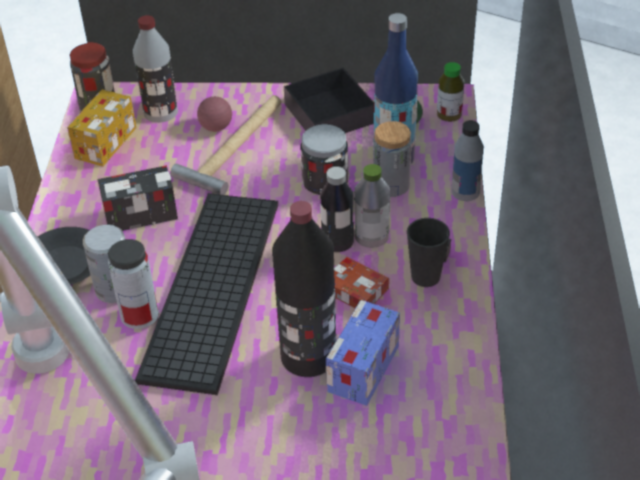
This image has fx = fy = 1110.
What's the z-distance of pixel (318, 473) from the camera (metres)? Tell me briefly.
Measured from the camera, pixel (318, 473) is 1.57 m away.
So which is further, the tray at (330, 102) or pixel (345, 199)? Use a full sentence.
Measured from the camera, the farther of the tray at (330, 102) and pixel (345, 199) is the tray at (330, 102).
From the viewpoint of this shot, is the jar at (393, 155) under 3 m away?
yes
